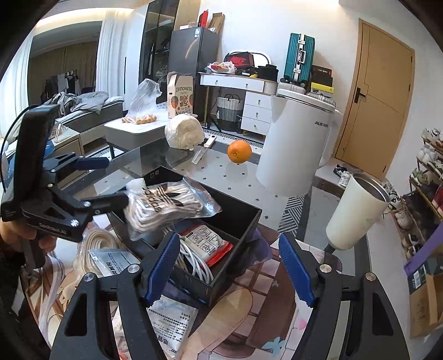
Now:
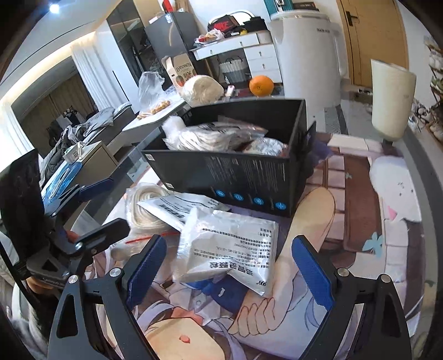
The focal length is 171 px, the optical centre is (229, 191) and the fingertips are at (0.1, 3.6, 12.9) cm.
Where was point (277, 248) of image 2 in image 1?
[191, 329]
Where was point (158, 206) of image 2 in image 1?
[105, 264]
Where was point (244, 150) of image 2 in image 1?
[184, 235]
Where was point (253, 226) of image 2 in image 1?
[176, 309]
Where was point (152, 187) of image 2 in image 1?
[104, 234]
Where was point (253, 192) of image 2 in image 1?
[182, 285]
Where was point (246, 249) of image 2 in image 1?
[167, 325]
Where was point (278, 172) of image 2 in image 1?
[202, 289]
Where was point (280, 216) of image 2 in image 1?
[201, 304]
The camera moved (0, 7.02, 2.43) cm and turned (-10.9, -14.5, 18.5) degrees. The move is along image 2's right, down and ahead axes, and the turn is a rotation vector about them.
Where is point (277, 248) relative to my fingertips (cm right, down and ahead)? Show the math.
Match in image 1: (191, 329)
Lens distortion: too large to triangulate
Depth by eye ≈ 14.0 cm
Right of the camera ≈ 4.2 cm
Down from the camera ≈ 5.0 cm
From the fingertips = (right, down, depth) − fingertips = (4.2, 5.0, 14.0) − (0.1, 3.6, 12.9) = (4.1, 1.4, 1.1) cm
Would closing now pinch that exact spot? maybe
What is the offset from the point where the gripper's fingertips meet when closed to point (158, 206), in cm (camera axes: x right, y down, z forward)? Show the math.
Match in image 1: (105, 264)
Lens distortion: too large to triangulate
Depth by eye ≈ 15.9 cm
Right of the camera ≈ -7.1 cm
Down from the camera ≈ 1.5 cm
From the fingertips = (right, down, depth) − fingertips = (-7.1, 1.5, 15.9) − (0.1, 3.6, 12.9) = (-7.2, -2.1, 3.0) cm
Would closing now pinch that exact spot? no
